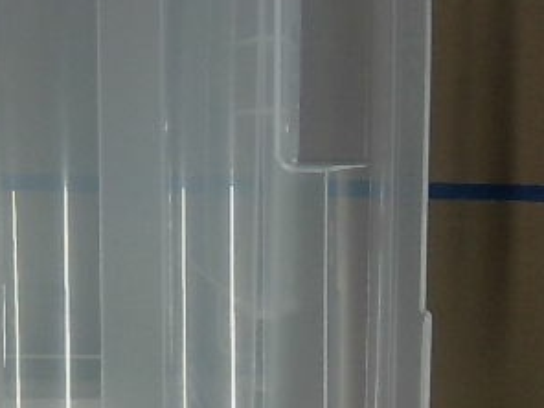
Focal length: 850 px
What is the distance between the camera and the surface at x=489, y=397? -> Close to 542 millimetres.
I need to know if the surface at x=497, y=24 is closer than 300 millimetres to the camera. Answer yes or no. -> No
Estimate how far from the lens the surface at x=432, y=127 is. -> Roughly 523 millimetres.
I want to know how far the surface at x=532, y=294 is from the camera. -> Roughly 542 millimetres.
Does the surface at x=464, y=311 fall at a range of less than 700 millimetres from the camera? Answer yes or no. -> Yes
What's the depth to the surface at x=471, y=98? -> Estimated at 526 millimetres.
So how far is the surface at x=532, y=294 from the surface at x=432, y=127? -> I get 119 millimetres.
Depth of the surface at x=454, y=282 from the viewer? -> Roughly 533 millimetres from the viewpoint.
